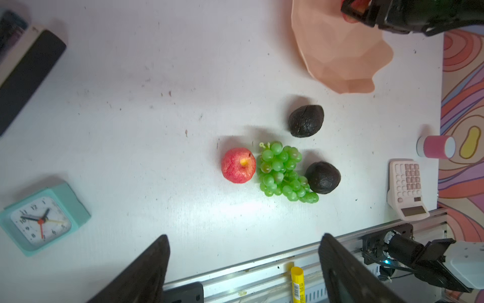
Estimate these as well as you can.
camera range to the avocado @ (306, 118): 12.0 inches
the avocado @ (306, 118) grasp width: 2.5 inches
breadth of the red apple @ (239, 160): 2.2 inches
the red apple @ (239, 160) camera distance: 10.6 inches
